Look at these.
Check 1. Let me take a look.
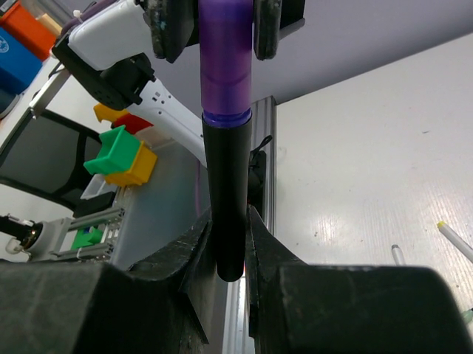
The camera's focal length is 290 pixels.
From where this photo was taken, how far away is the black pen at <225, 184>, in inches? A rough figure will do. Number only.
4
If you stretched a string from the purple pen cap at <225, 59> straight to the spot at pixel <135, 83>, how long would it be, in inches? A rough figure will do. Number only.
16
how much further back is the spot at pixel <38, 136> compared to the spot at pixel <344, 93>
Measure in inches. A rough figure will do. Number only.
27
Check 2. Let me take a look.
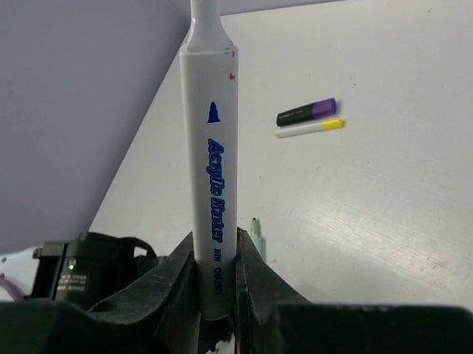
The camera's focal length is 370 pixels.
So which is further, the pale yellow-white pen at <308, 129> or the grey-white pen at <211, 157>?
pale yellow-white pen
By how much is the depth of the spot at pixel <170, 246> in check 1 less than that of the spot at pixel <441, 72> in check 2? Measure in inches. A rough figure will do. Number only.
15
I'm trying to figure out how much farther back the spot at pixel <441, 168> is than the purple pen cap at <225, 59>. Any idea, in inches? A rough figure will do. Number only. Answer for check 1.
16
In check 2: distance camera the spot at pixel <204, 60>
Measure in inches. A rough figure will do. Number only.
3
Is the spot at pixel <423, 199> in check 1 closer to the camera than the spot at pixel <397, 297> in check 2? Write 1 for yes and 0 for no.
0
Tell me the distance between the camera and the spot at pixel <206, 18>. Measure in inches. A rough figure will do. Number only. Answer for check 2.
3
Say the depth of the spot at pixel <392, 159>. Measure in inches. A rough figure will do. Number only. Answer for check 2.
18
